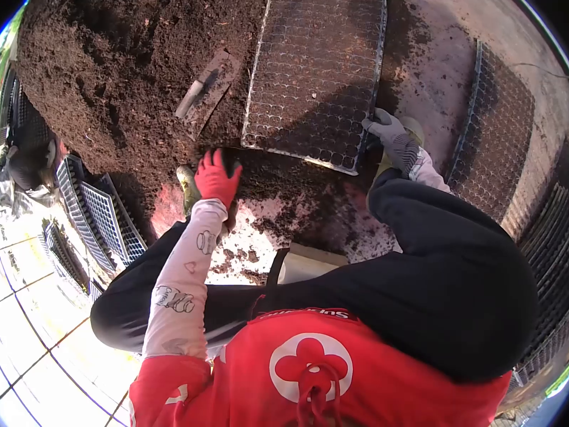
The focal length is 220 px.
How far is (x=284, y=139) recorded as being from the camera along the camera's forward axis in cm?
47.2

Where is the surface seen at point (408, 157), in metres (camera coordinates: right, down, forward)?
(0.219, -0.101, 0.331)

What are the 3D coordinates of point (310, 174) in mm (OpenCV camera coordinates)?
(59, -91, 498)

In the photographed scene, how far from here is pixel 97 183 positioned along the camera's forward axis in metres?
0.601

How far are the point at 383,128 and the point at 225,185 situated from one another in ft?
1.132

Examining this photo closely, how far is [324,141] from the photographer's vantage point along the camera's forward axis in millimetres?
444

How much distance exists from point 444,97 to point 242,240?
697mm

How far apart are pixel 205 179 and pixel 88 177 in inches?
24.81

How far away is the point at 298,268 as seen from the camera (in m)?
0.465

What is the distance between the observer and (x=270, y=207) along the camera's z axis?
1.922ft

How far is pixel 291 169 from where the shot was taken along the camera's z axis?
502 millimetres

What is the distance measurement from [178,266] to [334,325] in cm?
24.9

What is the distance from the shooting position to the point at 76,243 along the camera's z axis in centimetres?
98.3

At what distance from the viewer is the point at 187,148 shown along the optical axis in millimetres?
550

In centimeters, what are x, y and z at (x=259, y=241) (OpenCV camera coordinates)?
(-7.2, 8.1, 63.5)

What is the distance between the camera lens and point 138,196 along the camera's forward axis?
64.0cm

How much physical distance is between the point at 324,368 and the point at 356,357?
3.1 centimetres
